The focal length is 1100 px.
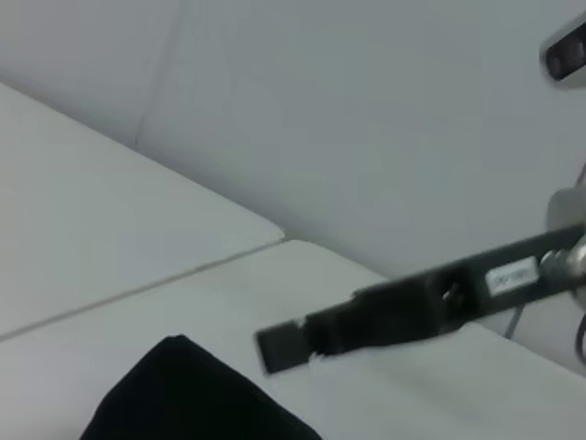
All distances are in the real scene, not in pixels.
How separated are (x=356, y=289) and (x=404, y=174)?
0.12 m

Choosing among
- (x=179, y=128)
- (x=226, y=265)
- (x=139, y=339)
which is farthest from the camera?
(x=179, y=128)

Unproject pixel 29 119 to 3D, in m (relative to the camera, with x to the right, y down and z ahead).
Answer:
(-0.238, -0.091, 0.985)

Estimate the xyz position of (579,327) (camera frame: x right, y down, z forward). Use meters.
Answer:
(0.227, 0.085, 0.888)

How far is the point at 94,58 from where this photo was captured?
3.416ft

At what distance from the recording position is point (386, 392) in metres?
0.72

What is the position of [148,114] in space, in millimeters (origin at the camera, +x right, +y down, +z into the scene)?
(-136, -100, 1031)

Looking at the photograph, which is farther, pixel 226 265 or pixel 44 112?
pixel 44 112

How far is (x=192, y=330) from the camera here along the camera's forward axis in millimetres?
699

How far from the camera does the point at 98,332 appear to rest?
0.65 metres

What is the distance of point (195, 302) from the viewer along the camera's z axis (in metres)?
0.75

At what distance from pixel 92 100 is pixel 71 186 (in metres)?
0.21

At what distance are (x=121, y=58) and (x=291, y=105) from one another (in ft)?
0.58

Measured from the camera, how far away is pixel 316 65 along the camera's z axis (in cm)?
95.9

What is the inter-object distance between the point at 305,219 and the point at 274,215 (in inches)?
1.17

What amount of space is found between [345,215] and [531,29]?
222mm

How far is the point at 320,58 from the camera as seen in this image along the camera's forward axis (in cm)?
95.6

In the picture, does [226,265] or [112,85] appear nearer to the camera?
[226,265]

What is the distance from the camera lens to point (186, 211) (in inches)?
35.99

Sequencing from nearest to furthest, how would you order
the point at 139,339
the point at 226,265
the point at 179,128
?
the point at 139,339 < the point at 226,265 < the point at 179,128

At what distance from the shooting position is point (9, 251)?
707mm

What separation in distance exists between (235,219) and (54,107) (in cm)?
24.5

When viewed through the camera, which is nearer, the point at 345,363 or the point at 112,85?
the point at 345,363
